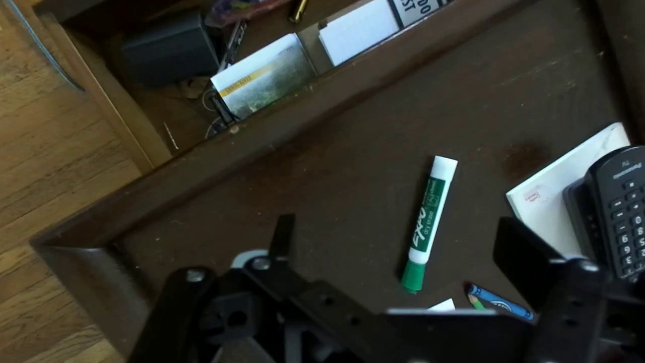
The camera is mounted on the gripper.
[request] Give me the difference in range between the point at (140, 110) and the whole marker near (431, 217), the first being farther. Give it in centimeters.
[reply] 5.5 centimetres
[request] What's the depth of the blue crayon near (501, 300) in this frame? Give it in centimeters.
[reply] 35.0 centimetres
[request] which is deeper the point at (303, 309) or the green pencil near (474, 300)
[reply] the green pencil near (474, 300)
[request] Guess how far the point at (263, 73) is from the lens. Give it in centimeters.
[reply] 37.5 centimetres
